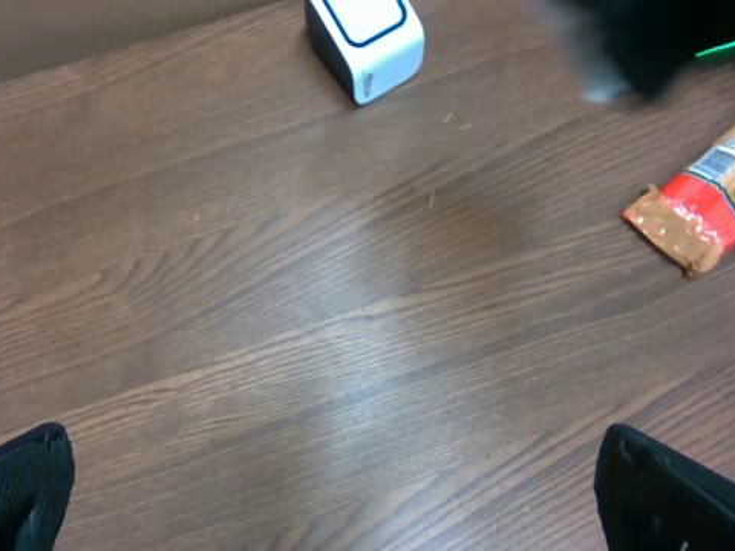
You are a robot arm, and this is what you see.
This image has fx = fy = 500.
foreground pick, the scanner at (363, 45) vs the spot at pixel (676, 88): scanner at (363, 45)
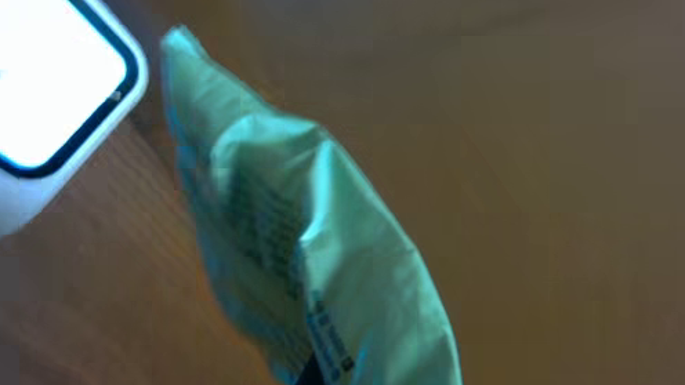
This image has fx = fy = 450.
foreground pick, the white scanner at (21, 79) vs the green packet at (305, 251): green packet
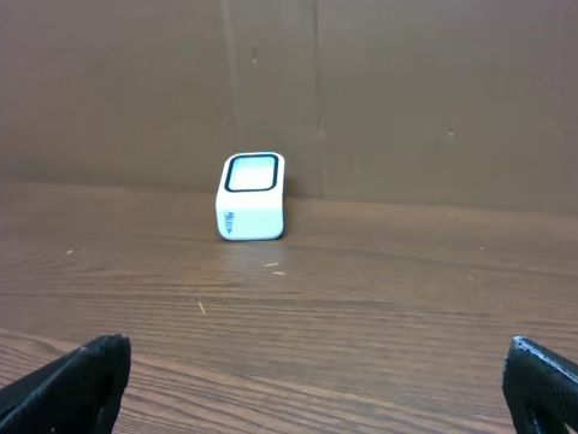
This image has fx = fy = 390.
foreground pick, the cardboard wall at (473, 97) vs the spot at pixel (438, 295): spot at pixel (438, 295)
